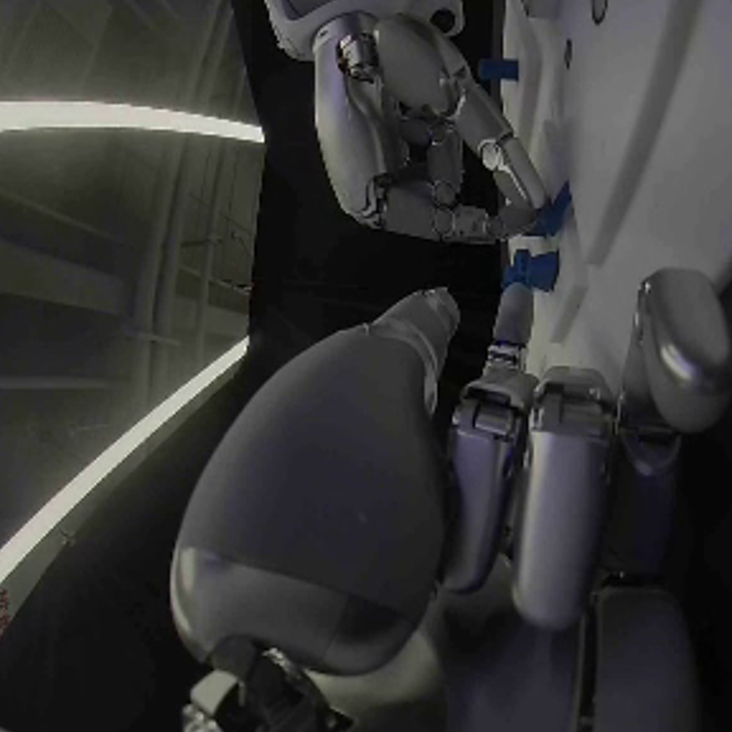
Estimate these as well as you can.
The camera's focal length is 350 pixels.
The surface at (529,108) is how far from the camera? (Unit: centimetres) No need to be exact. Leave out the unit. 20
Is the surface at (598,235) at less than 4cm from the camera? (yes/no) No.
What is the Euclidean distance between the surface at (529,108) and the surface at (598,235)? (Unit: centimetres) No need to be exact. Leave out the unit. 16
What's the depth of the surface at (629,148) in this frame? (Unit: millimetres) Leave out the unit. 70
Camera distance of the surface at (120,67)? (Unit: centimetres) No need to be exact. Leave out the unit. 194
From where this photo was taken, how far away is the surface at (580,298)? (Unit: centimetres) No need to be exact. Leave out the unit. 12
